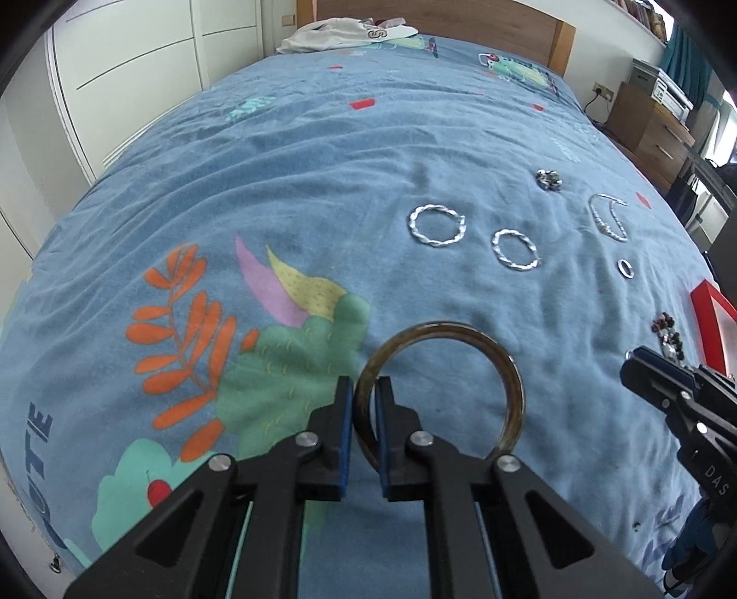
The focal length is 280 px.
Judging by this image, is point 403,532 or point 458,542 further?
point 403,532

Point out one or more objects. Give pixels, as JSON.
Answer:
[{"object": "brown bangle", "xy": [506, 377]}, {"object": "red box", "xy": [711, 314]}, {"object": "wooden dresser", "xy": [653, 120]}]

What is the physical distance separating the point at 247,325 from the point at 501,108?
1.888ft

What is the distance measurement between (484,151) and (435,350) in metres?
0.25

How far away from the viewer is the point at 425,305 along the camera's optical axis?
16.2 centimetres

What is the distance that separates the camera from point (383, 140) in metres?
0.25

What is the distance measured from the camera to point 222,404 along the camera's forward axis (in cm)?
13.2

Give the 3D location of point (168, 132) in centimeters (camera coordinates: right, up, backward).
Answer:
(-35.2, 31.9, -33.8)

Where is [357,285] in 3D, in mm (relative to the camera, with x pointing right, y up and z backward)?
(-5, 15, -166)

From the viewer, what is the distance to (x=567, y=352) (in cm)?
15.0

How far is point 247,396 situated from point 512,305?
0.17 metres

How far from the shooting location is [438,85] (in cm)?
41.7

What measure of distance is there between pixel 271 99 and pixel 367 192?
0.33 meters

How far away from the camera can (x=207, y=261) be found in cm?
17.4

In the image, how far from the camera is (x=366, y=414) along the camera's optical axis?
10.9 centimetres

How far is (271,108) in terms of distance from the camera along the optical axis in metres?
0.32

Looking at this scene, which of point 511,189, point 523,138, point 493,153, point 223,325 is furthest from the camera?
point 523,138
